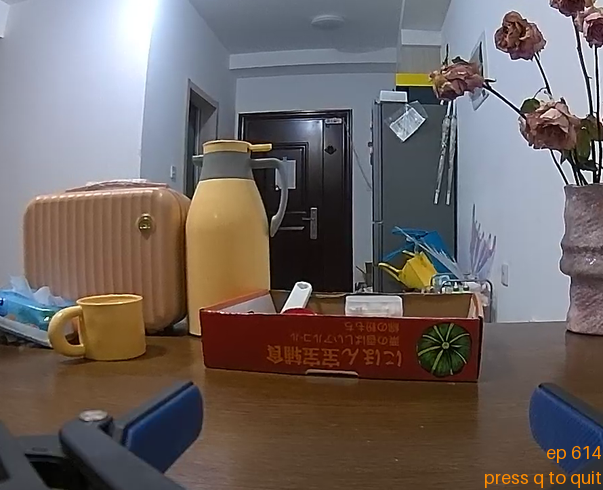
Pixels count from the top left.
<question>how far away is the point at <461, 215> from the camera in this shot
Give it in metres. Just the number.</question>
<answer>3.2</answer>
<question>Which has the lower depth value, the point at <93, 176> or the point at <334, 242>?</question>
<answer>point at <93, 176></answer>
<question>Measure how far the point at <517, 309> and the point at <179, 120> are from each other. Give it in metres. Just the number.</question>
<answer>2.9</answer>
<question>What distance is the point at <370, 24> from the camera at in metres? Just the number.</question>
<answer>4.2</answer>
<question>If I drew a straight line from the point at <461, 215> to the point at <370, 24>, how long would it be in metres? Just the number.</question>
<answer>2.1</answer>
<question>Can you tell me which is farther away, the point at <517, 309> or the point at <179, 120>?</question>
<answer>point at <179, 120></answer>
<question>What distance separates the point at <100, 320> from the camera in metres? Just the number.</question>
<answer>0.6</answer>
